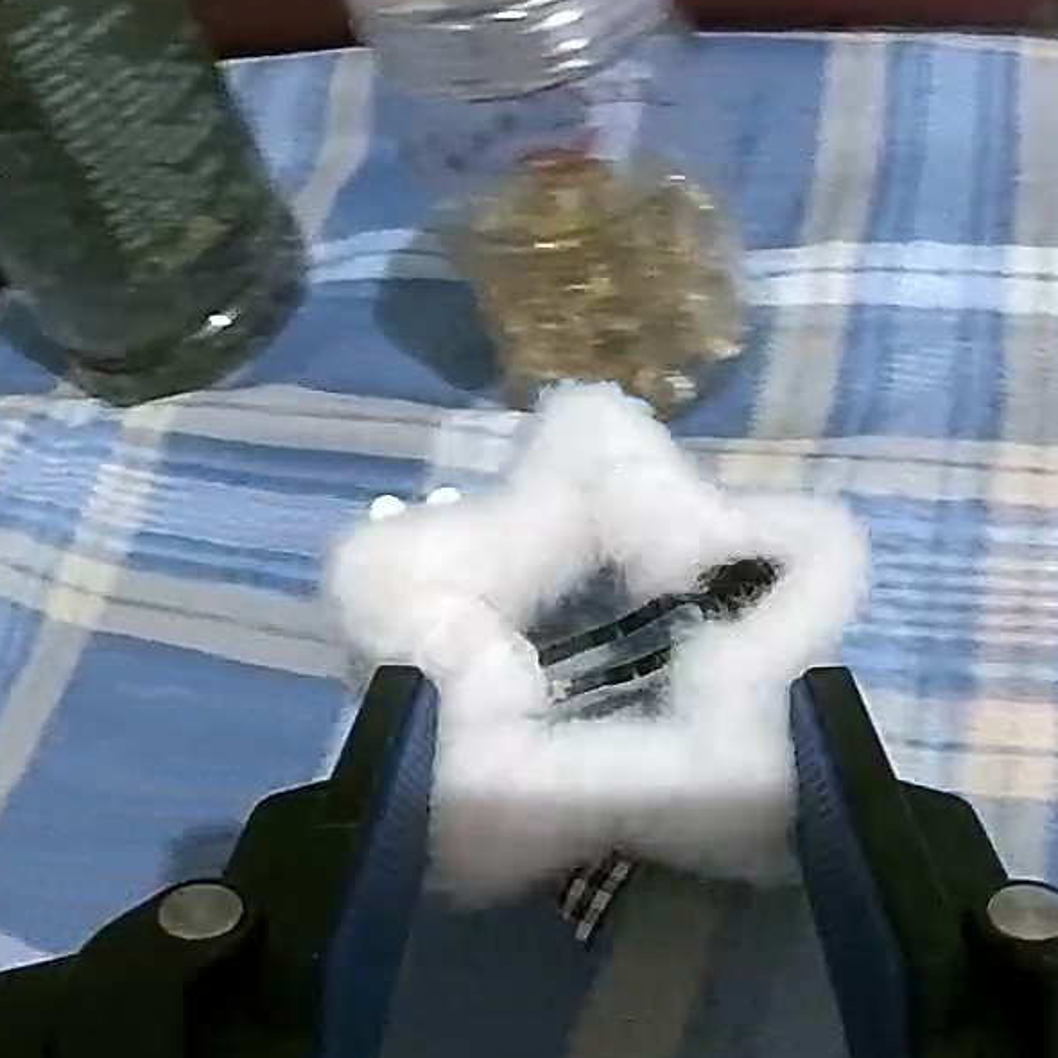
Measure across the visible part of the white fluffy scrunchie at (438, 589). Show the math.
Actual size ≈ 5.6 cm
Opposite edges: (359, 655), (850, 620)
Apparent size = √((850 - 359)² + (655 - 620)²) = 492 px
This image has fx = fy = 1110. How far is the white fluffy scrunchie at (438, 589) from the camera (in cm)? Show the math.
Distance from the camera = focal length × actual size / apparent size = 1110 × 5.6 / 492 = 12.6 cm
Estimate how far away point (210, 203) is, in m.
0.186
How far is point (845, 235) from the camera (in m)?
0.187
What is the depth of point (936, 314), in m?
0.171
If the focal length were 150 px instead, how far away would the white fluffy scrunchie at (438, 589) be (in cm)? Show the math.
Distance from the camera = focal length × actual size / apparent size = 150 × 5.6 / 492 = 1.7 cm
